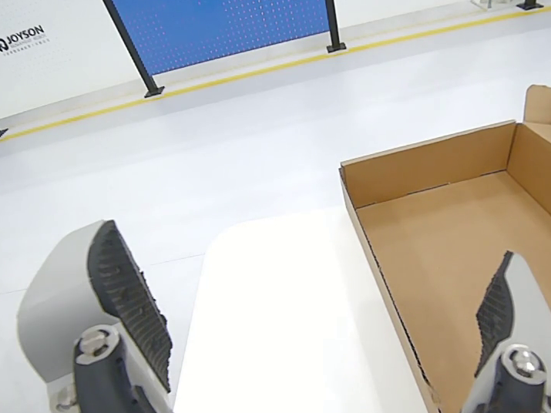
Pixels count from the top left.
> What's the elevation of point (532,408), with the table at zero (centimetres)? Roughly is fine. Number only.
21
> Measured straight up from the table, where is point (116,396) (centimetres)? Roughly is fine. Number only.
24
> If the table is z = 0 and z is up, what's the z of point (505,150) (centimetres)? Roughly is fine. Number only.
3
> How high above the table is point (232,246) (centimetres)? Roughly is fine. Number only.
0
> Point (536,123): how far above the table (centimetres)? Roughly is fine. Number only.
6
